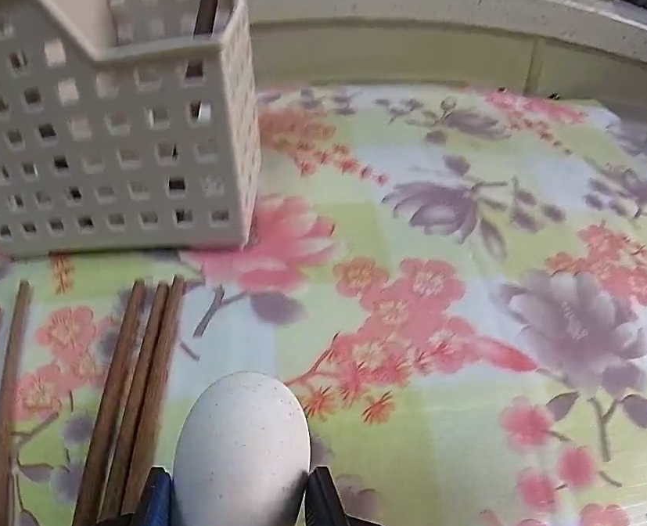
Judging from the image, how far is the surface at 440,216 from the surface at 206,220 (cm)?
12.4cm
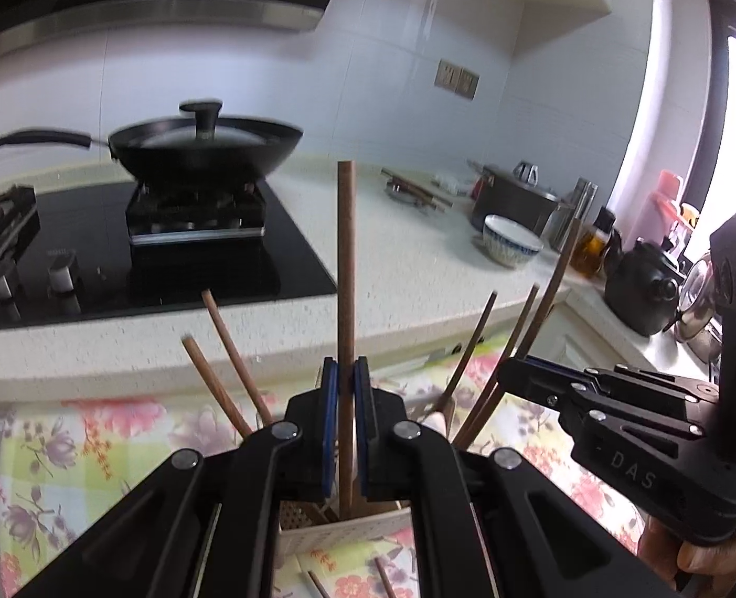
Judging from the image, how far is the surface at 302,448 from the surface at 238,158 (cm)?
38.5cm
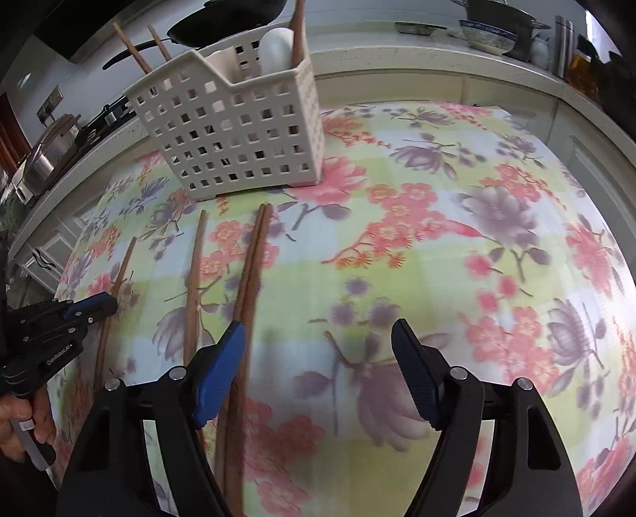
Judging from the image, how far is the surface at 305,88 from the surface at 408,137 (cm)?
14.5cm
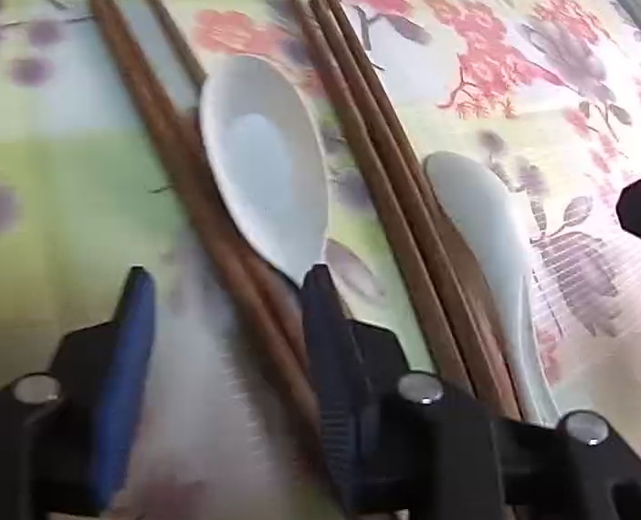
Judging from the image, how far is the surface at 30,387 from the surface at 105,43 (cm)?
13.8cm
